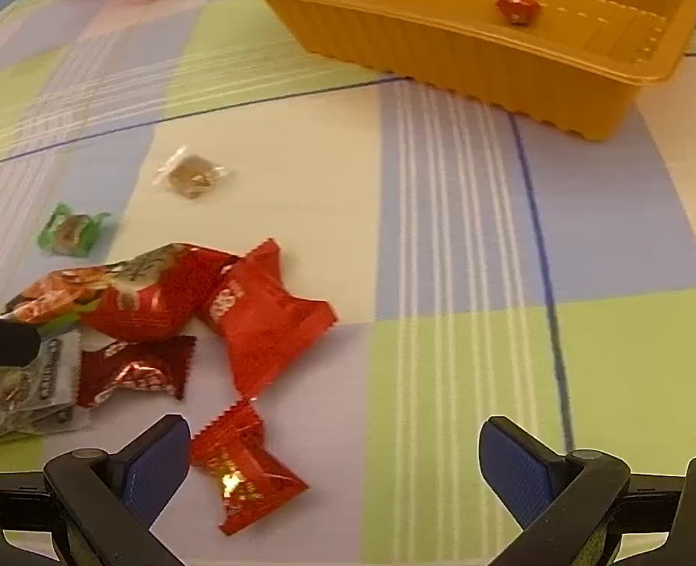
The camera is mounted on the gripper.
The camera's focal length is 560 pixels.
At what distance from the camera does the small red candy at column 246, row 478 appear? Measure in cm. Close to 18 centimeters.
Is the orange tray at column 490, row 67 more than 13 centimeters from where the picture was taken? Yes.
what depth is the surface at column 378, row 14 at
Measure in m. Looks like 0.26 meters.
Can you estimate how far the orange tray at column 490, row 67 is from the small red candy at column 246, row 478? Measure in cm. The distance is about 22 centimeters.
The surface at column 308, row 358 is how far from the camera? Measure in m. Estimated at 0.23 meters.
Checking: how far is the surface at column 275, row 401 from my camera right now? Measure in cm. Around 22 centimeters.
